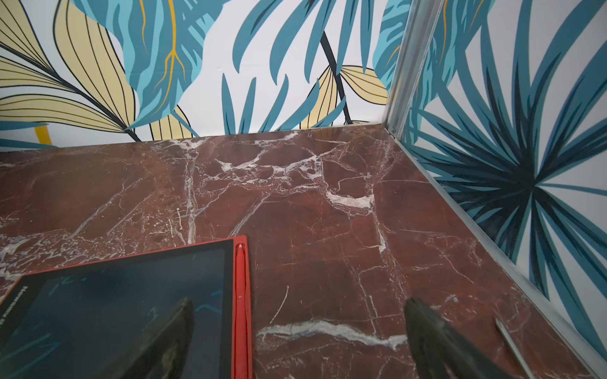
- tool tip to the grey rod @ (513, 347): 20.3 cm
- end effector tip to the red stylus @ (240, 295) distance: 12.7 cm
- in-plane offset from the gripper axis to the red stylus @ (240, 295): 5.6 cm to the left / 8.8 cm down
